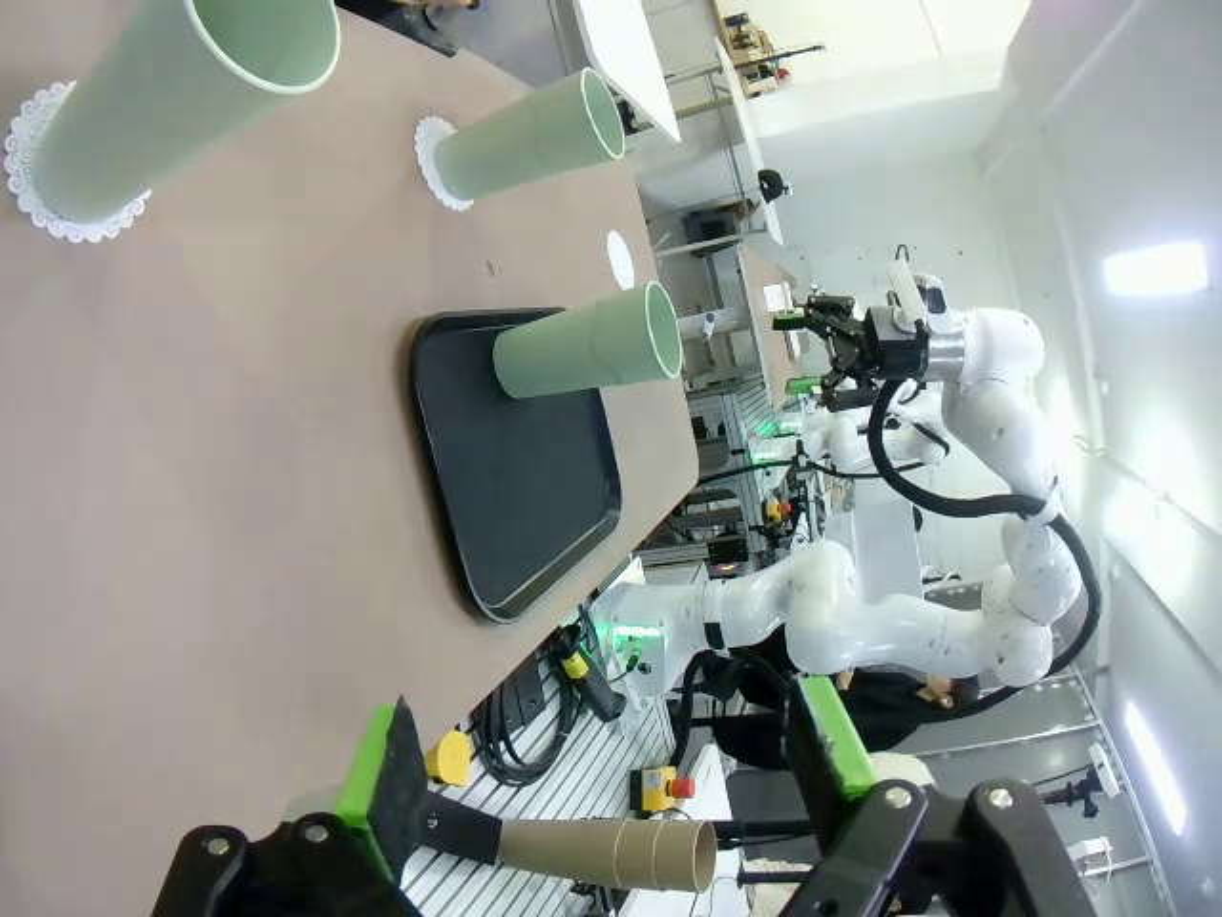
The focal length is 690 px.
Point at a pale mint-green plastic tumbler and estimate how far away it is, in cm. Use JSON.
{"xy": [621, 339], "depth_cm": 56.2}
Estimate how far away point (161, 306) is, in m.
0.314
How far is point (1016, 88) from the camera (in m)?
3.302
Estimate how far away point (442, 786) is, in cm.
65.8
